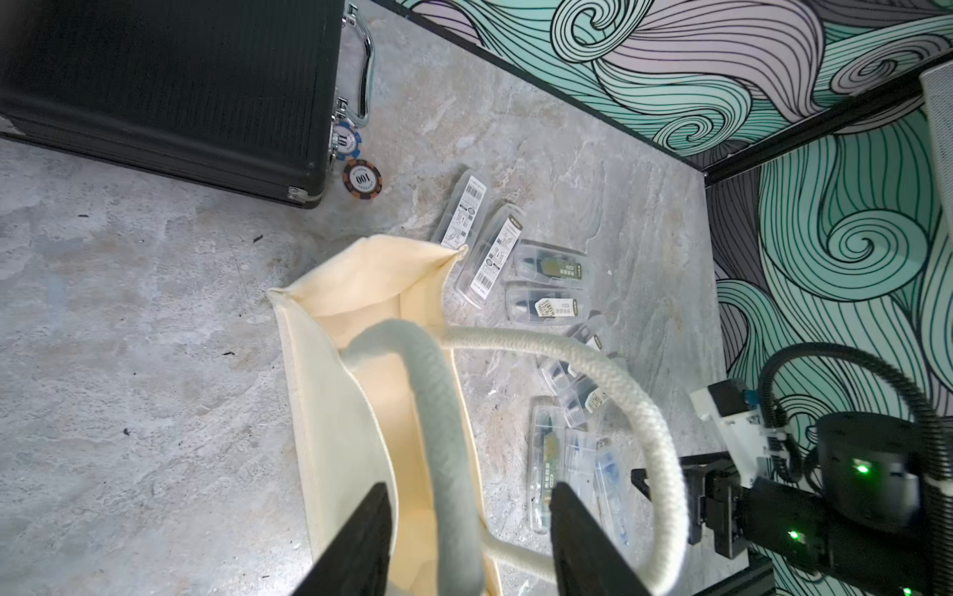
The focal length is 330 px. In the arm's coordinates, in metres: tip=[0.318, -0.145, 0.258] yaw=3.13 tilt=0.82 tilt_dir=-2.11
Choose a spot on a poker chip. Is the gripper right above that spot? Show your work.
Poker chip: at (362, 177)
Going straight down, the gripper lands at: (343, 414)
Gap right in the picture ≈ 0.001 m
Gap up in the picture ≈ 0.230 m
Picture right, in the arm's axes = (cos(yaw), sin(yaw)) = (cos(3.13), sin(3.13)) = (-1.000, 0.012)
Picture up, in the arm's axes = (-sin(yaw), cos(yaw)) = (-0.012, -1.000)
Move = gap right * picture right + gap up * picture up = 0.001 * (-1.000, 0.012) + 0.230 * (-0.012, -1.000) = (-0.004, -0.230) m
Target = tip + move = (0.318, -0.145) + (-0.004, -0.230) = (0.314, -0.375) m
Distance to move = sqrt((-0.004)^2 + (-0.230)^2) = 0.230 m
Lined up (within 0.02 m)? 0.230 >= 0.02, so no
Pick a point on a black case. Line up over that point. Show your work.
Black case: at (190, 90)
Going straight down, the gripper lands at: (343, 414)
Gap right in the picture ≈ -0.133 m
Gap up in the picture ≈ 0.227 m
Picture right, in the arm's axes = (cos(yaw), sin(yaw)) = (cos(3.13), sin(3.13)) = (-1.000, 0.012)
Picture up, in the arm's axes = (-sin(yaw), cos(yaw)) = (-0.012, -1.000)
Move = gap right * picture right + gap up * picture up = -0.133 * (-1.000, 0.012) + 0.227 * (-0.012, -1.000) = (0.130, -0.229) m
Target = tip + move = (0.318, -0.145) + (0.130, -0.229) = (0.448, -0.374) m
Distance to move = sqrt(0.130^2 + (-0.229)^2) = 0.263 m
Lined up before moving (within 0.02 m)? 0.263 >= 0.02, so no
